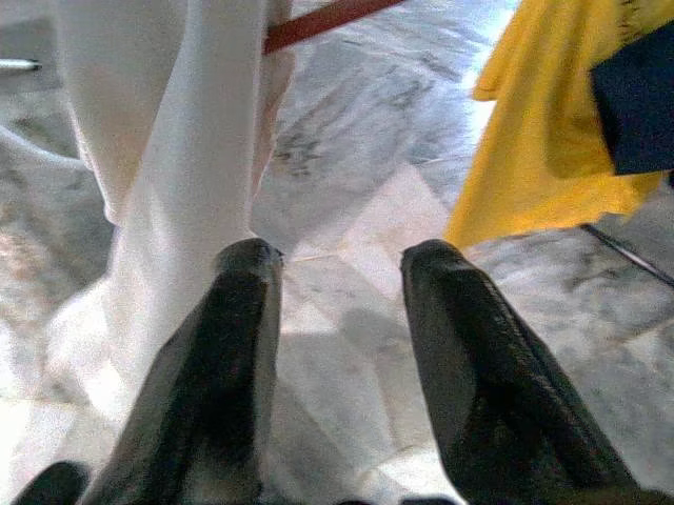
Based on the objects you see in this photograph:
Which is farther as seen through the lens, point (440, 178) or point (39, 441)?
point (440, 178)

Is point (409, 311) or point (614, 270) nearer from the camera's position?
point (409, 311)

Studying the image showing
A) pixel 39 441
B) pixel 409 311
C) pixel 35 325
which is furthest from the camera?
pixel 35 325

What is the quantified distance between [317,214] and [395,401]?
446 mm

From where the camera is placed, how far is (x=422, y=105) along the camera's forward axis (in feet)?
4.287

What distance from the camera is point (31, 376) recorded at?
691 mm

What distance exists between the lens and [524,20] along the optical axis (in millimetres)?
489

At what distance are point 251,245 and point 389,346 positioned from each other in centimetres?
76.0

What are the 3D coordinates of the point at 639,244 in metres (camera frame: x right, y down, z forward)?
(0.769, -0.008, 1.076)

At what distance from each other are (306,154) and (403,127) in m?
0.317

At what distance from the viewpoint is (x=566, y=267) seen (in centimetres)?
100.0

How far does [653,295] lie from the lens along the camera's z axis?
0.987m

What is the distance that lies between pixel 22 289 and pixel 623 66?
3.195 ft

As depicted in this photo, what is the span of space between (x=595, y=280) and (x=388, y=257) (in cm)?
49.6

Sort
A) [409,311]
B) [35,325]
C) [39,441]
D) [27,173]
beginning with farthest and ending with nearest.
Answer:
[27,173] > [35,325] > [39,441] > [409,311]

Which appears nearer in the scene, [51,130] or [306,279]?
[306,279]

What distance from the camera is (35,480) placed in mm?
590

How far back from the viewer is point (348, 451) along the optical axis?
27.65 inches

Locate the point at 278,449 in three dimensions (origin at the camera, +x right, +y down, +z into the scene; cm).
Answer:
(-9.7, 33.0, 69.0)

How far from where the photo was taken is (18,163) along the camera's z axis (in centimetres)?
95.7

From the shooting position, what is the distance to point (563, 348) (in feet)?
2.860

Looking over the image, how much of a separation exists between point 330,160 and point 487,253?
17.78 inches

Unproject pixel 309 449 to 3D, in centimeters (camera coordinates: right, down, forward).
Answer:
(-4.8, 33.2, 69.6)
